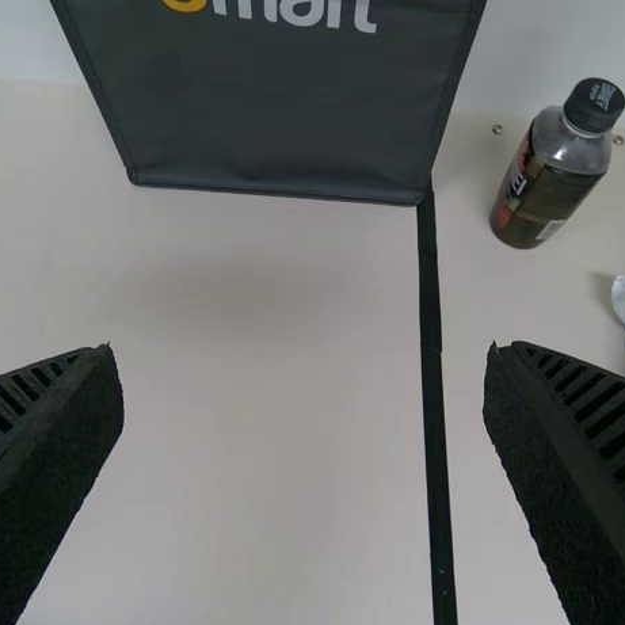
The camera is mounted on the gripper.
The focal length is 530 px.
Pushing the black strip rightward: does that bring it nearer the image centre? no
If the robot turned its wrist camera as little as possible so that the black strip ended up dead centre, would it turn right or left? right
Is a leftward sweep from the image centre the one that risks meeting the black-capped bottle at [549, 179]? no
